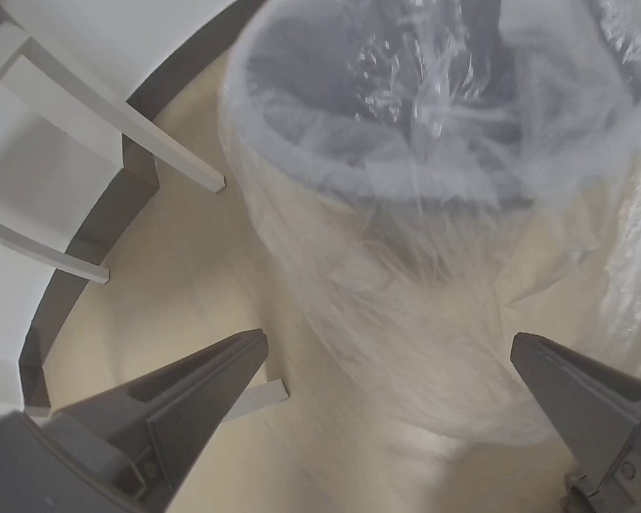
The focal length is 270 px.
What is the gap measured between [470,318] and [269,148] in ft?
0.842

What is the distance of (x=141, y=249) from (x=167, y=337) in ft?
0.652

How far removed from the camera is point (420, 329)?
27.6 centimetres

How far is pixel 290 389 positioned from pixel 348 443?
9.3 cm

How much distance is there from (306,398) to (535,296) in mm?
284

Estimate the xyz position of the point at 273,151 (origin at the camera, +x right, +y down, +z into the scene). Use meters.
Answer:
(-0.019, -0.038, 0.098)

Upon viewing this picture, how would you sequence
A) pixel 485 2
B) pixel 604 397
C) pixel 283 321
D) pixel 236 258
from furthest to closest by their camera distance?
pixel 236 258 > pixel 283 321 > pixel 485 2 > pixel 604 397

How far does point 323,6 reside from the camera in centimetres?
14.3

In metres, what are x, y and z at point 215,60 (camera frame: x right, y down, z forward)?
(-0.316, -0.508, 0.619)

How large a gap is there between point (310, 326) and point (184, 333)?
226mm

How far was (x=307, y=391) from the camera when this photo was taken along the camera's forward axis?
0.320m

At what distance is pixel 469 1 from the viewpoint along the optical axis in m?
0.120

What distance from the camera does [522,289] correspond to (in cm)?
23.8

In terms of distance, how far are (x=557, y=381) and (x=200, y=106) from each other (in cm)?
73.6

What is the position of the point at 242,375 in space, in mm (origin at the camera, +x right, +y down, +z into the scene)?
(-28, 41, 93)

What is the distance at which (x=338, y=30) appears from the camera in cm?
15.4

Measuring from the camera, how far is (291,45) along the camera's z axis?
14.8cm

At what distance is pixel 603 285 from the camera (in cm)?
19.2

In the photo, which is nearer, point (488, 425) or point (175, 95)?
point (488, 425)

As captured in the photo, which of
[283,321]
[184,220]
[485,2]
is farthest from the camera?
[184,220]

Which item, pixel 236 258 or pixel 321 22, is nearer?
pixel 321 22

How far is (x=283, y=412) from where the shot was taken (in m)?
0.327

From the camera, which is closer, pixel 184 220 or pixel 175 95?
pixel 184 220
